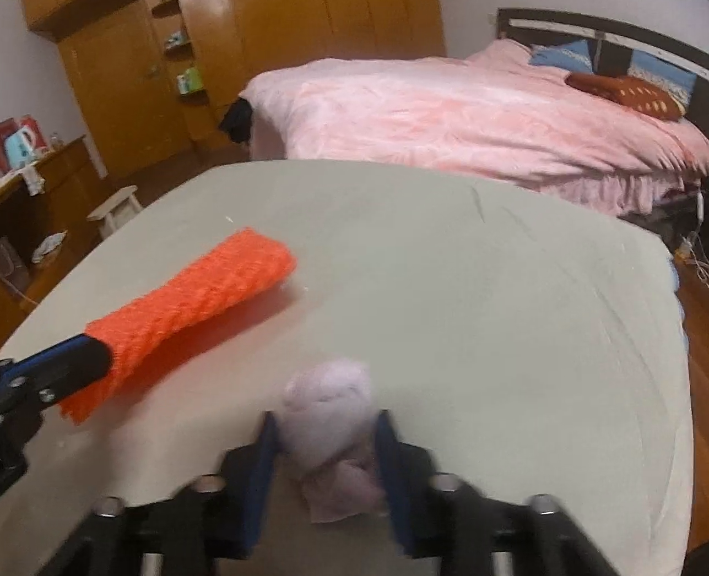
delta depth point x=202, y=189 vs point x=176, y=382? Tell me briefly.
22.6 centimeters more distance.
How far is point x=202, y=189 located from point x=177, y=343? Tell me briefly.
Close to 27.1 centimeters.
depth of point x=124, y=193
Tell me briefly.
Maybe 148.2 centimeters.
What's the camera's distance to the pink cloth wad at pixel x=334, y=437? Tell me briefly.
Maybe 10.7 centimeters.
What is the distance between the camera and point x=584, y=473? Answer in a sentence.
It's 9.9 centimeters away.
